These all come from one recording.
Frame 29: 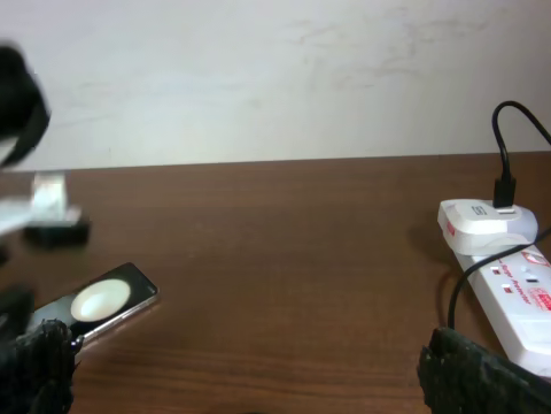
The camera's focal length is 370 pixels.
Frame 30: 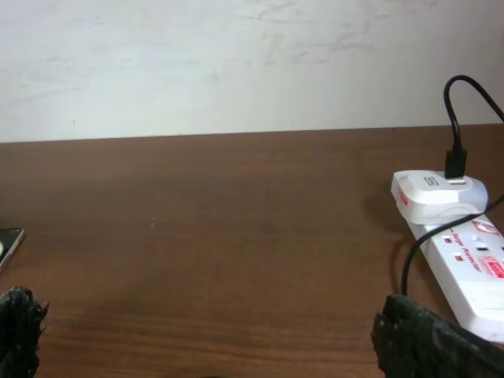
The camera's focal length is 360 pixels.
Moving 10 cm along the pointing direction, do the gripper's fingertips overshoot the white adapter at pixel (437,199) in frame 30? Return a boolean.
false
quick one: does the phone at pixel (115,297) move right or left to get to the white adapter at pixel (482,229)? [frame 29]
right
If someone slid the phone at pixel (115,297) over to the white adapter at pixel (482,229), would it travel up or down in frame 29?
up
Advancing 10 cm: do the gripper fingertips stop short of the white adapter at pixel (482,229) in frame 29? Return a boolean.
true
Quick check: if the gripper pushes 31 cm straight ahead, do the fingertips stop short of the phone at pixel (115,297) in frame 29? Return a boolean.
false
